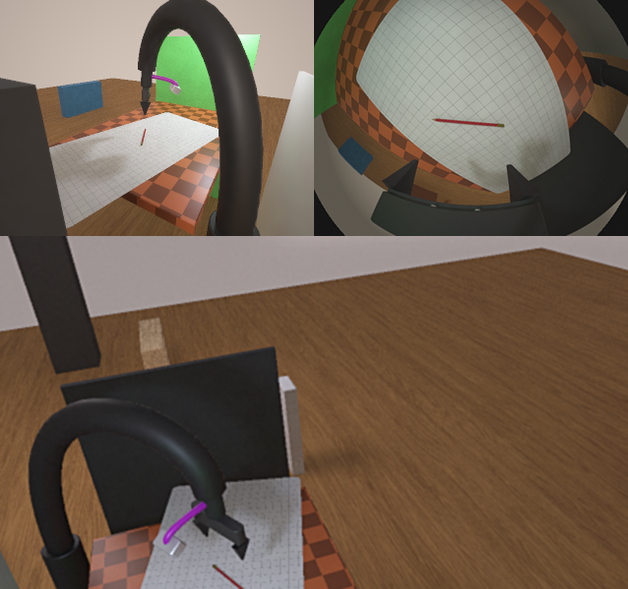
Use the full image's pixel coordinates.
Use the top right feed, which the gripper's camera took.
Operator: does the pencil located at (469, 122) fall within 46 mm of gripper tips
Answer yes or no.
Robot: no
